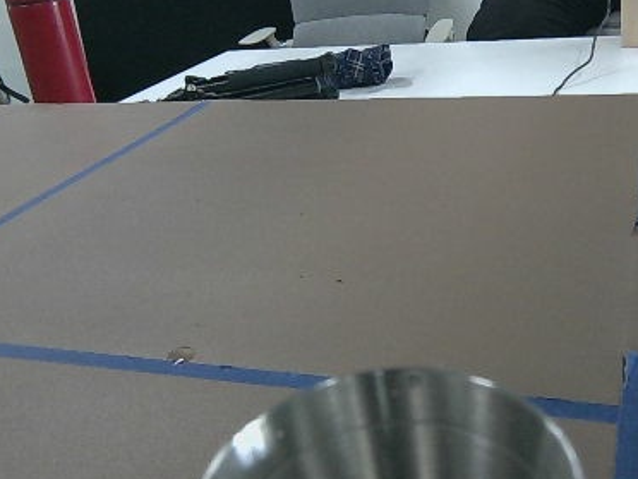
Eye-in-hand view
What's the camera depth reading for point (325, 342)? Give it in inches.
13.9 in
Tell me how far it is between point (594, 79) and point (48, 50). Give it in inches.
26.1 in
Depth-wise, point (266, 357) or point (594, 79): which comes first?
point (266, 357)
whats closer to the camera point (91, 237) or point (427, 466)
point (427, 466)
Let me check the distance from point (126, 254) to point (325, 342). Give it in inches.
6.6 in
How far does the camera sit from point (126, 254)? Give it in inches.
18.6 in
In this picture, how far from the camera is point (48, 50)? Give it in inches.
34.5 in
